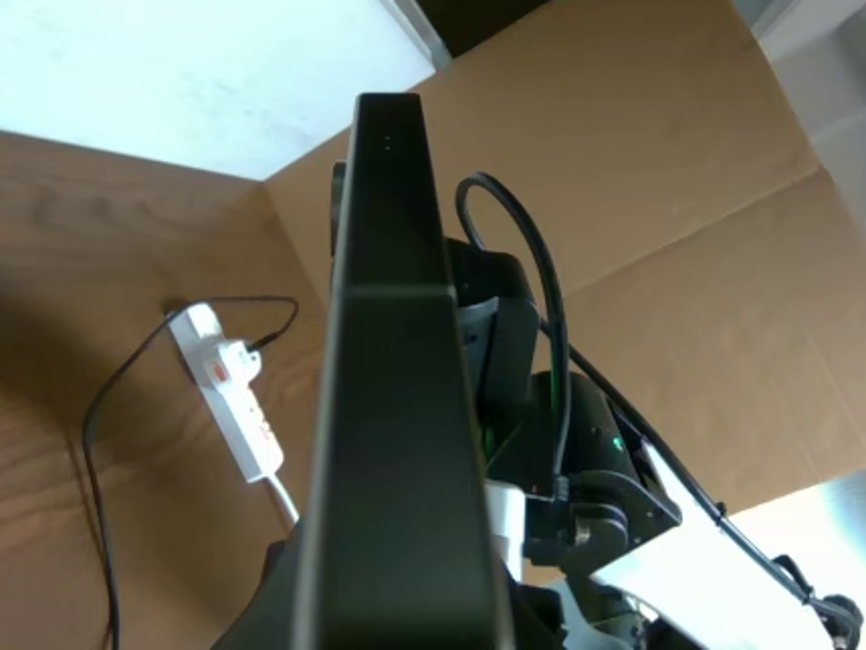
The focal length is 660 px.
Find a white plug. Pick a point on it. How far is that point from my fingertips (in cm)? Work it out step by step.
Where the fingertips would meet: at (402, 520), depth ≈ 9.5 cm
White plug: at (223, 364), depth ≈ 69.1 cm
Ahead = object depth - fingertip depth = 69.1 - 9.5 = 59.6 cm
Right of the fingertips ≈ -19.5 cm
Down from the fingertips ≈ 4.7 cm
Total distance = sqrt(ahead^2 + right^2 + down^2) = sqrt(59.6^2 + (-19.5)^2 + 4.7^2) = 62.9 cm
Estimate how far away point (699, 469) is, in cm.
95.3
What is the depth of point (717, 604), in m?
0.33
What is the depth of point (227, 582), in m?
0.07
